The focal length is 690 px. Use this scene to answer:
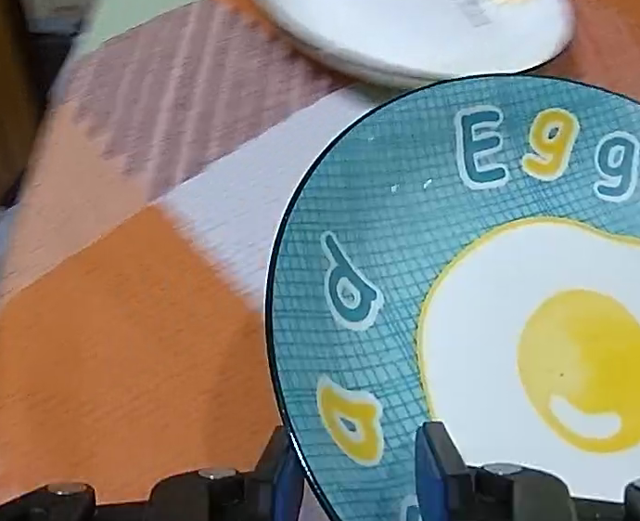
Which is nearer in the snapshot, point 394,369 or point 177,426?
point 394,369

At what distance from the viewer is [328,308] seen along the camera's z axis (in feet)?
0.566

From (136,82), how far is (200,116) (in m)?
0.046

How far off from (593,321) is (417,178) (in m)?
0.068

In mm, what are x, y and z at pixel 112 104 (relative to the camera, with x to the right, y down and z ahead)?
(-109, -82, 345)

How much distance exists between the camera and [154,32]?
384 millimetres

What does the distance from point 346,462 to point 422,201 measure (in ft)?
0.274

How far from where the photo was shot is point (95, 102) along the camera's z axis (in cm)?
34.4

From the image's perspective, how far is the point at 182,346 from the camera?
0.268 meters

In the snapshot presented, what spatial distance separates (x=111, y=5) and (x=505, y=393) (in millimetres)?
342

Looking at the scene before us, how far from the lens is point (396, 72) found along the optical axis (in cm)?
34.5

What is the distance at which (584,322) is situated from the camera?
7.66 inches

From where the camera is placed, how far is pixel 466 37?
15.92 inches

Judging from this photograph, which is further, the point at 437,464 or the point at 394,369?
the point at 394,369

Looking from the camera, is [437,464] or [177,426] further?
[177,426]

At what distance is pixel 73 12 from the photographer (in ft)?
4.873

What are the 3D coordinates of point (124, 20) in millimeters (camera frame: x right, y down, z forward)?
(-118, -144, 387)
